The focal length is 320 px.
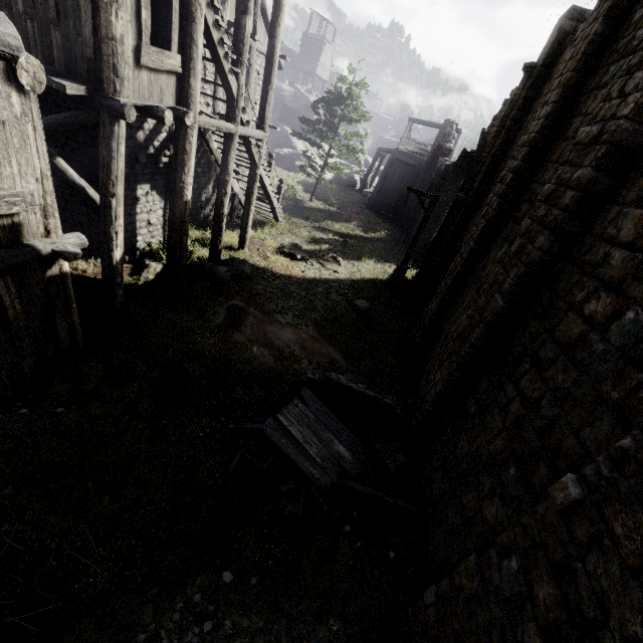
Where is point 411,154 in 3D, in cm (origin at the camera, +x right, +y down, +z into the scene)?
(778, -1447, 2781)

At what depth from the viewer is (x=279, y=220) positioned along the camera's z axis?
58.2ft

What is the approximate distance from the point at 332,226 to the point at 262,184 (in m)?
8.52

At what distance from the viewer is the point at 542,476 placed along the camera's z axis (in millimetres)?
3838

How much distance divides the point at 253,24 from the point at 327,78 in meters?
38.5

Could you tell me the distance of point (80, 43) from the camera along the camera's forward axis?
19.1ft

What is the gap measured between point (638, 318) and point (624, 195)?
2203 mm

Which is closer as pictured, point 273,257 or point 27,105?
point 27,105

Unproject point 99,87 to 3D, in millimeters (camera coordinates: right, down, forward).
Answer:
(-4153, -4379, 6027)

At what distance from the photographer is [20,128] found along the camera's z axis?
14.9 feet

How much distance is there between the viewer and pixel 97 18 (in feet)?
18.2

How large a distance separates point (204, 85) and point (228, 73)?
3295 millimetres

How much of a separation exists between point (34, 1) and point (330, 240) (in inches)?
589

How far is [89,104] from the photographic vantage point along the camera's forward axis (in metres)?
6.20

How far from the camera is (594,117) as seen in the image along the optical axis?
5449 mm

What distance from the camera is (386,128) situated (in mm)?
67438

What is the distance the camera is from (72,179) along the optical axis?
7.11 meters

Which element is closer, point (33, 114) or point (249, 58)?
point (33, 114)

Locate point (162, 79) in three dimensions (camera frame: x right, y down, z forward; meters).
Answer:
(-3.51, -5.33, 7.09)

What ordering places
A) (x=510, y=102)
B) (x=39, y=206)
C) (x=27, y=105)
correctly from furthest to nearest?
1. (x=510, y=102)
2. (x=39, y=206)
3. (x=27, y=105)

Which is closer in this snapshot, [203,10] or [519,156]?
[203,10]

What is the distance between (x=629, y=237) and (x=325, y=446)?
605cm

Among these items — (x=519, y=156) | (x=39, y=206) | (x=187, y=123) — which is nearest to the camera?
(x=39, y=206)
